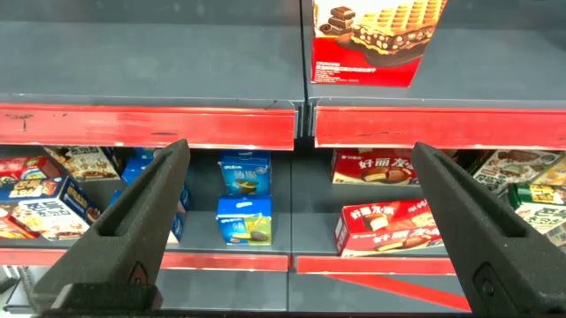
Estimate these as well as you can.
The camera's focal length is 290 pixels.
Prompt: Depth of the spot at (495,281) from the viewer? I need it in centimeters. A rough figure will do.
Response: 7

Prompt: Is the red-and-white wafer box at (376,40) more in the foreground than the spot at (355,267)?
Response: Yes.

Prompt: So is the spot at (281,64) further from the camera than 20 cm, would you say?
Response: Yes.

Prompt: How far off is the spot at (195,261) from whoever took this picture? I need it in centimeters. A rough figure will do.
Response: 60

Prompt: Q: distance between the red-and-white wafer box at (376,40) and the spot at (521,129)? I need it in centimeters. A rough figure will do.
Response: 16

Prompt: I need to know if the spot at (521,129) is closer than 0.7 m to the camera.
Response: Yes.

